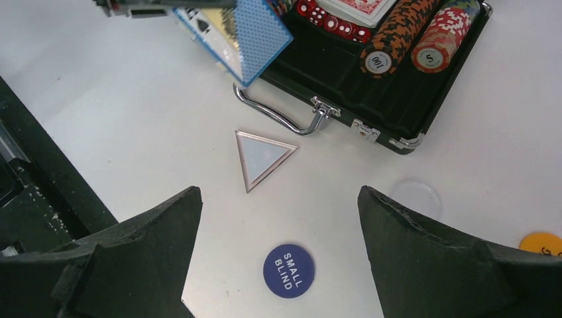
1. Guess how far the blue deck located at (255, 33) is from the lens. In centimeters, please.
24.8 cm
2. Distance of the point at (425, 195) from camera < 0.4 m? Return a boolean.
true
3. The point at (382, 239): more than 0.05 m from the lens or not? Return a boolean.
true
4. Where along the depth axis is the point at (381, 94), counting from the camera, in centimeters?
30.8 cm
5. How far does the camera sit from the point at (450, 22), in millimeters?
295 mm
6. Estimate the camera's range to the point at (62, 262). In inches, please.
2.2 in
